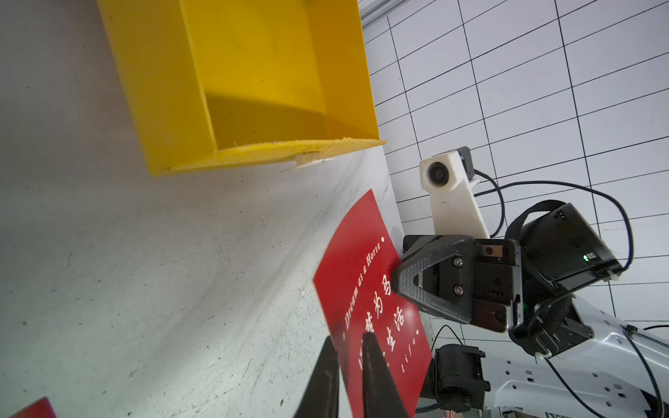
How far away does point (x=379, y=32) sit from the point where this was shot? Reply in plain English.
That's 63.2 centimeters.
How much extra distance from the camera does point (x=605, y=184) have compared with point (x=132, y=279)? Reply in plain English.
Approximately 34.2 centimeters.
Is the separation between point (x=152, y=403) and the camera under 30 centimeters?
yep
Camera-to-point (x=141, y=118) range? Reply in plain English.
Depth: 10.4 centimeters.
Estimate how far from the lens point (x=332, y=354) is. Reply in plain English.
That's 8.0 centimeters.
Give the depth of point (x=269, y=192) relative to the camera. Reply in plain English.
The camera is 26.2 centimeters from point (x=269, y=192).
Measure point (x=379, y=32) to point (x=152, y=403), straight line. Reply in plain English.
Just about 77.2 centimeters.
